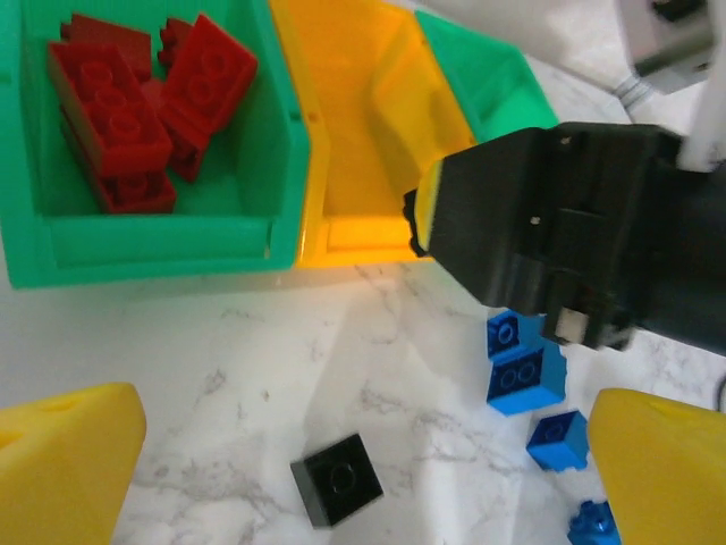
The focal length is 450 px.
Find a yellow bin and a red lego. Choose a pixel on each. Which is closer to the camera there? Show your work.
Yellow bin: at (381, 112), depth ~ 35.1 cm
Red lego: at (125, 141), depth ~ 20.3 cm
Depths: 20.3 < 35.1
Closer: red lego
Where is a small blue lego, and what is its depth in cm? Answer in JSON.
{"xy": [558, 447], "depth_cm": 27.5}
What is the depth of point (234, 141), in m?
0.27
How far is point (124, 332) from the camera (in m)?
0.21
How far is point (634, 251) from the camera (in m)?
0.12
